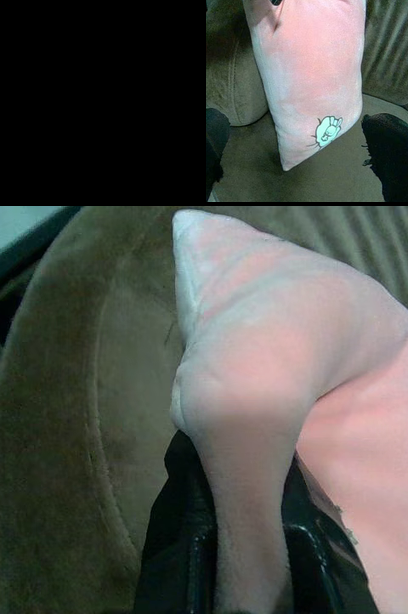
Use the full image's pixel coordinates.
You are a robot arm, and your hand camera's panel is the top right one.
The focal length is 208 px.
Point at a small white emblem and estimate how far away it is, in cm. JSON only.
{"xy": [328, 131], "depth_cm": 43.7}
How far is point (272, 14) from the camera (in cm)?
30.2
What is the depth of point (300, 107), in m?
0.387
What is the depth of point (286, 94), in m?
0.371
